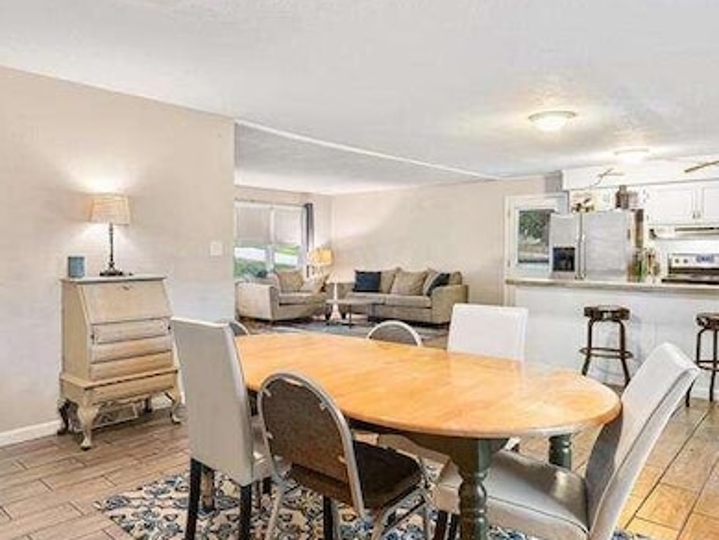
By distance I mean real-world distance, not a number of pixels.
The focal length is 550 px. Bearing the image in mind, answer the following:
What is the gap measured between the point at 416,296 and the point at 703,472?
5749 millimetres

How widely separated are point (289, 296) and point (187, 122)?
4.90 m

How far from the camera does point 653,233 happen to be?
288 inches

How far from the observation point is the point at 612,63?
3.52m

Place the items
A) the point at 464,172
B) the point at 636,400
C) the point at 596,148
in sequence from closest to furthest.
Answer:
1. the point at 636,400
2. the point at 596,148
3. the point at 464,172

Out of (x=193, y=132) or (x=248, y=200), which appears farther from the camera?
(x=248, y=200)

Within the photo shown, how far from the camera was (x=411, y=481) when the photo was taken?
72.9 inches

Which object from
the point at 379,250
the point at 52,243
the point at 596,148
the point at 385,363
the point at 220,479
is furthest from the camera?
the point at 379,250

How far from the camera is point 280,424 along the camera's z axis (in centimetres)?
177

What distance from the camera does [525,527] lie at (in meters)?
1.67

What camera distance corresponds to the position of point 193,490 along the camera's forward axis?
2130 millimetres

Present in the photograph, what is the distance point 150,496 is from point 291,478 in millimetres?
1078

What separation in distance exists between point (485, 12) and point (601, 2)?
1.64ft

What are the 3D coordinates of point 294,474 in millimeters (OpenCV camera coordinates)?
(-234, 722, 1906)

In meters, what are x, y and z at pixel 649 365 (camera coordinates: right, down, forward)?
(0.92, 0.31, 1.89)

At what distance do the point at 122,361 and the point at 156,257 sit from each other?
0.91 metres

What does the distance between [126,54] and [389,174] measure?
5642 mm

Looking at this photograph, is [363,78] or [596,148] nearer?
[363,78]

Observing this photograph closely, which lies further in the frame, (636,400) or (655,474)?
(655,474)

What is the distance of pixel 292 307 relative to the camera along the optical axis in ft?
29.0

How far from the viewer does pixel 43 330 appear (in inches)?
131

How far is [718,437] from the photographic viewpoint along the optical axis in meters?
3.91

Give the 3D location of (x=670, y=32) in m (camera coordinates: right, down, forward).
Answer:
(1.55, -1.20, 3.03)
